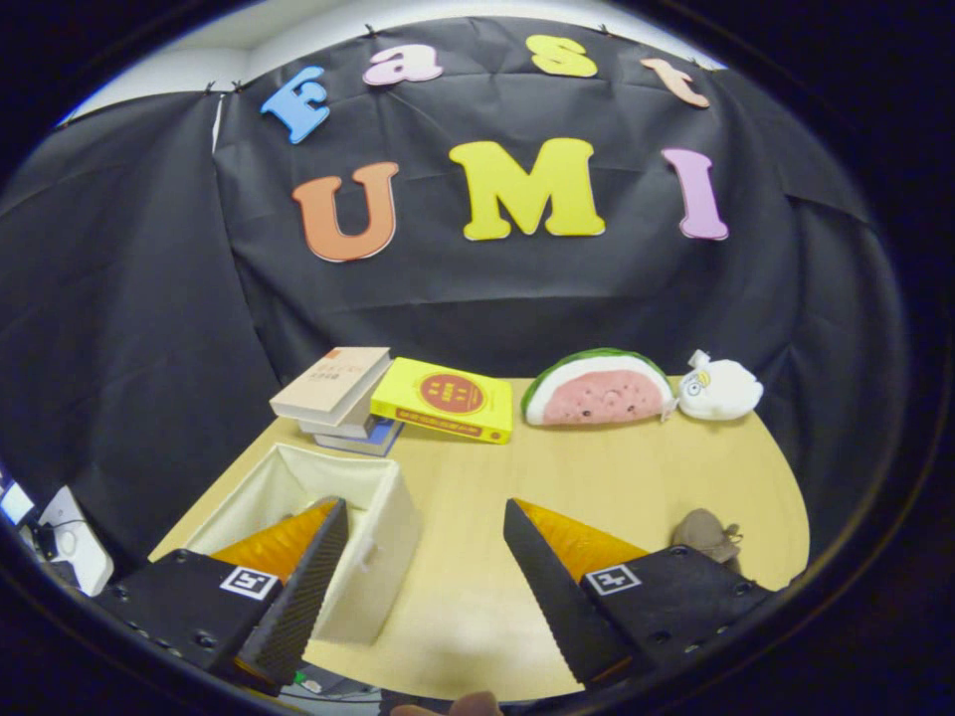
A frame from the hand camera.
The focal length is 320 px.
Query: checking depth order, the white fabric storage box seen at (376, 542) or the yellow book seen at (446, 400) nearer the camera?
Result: It's the white fabric storage box.
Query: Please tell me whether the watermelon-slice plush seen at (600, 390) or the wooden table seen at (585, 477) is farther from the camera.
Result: The watermelon-slice plush is the farther one.
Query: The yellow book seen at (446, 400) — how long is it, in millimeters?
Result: Best guess, 271 mm.
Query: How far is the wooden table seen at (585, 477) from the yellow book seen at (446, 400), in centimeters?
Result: I get 30.7 cm.
